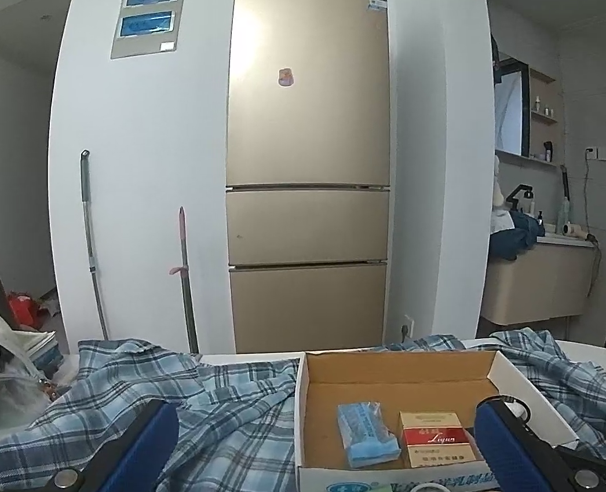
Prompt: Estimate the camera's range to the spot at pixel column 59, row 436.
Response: Approx. 21.6 centimetres

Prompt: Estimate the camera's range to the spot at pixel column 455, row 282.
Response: Approx. 133.8 centimetres

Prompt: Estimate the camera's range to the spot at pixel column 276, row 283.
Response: Approx. 114.2 centimetres

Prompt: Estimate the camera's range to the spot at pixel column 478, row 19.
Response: Approx. 116.9 centimetres

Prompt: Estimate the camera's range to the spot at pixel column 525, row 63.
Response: Approx. 165.0 centimetres

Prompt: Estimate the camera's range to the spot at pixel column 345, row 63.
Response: Approx. 106.2 centimetres

